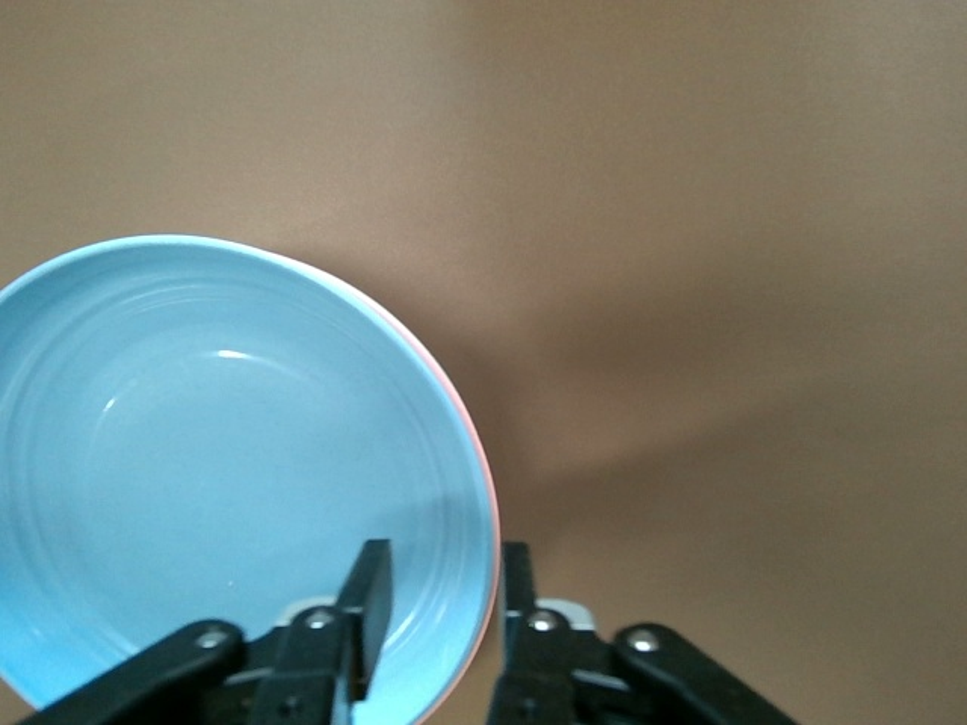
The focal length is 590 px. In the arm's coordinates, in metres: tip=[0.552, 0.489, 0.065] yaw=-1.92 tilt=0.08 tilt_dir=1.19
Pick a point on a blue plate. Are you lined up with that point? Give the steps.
Blue plate: at (219, 419)
Where the gripper would land: (464, 524)
Error right in the picture ≈ -0.095 m
Error up in the picture ≈ 0.033 m
Picture right, in the arm's axes = (cos(yaw), sin(yaw)) = (cos(-1.92), sin(-1.92)) = (-0.342, -0.940)
Picture up, in the arm's axes = (-sin(yaw), cos(yaw)) = (0.940, -0.342)
Move = error right × picture right + error up × picture up = -0.095 × (-0.342, -0.940) + 0.033 × (0.940, -0.342) = (0.064, 0.078) m
Goal = tip + move = (0.552, 0.489) + (0.064, 0.078) = (0.616, 0.567) m
Length of the move = √(0.064² + 0.078²) = 0.101 m
Lined up (within 0.02 m)? 0.101 ≥ 0.02, so no
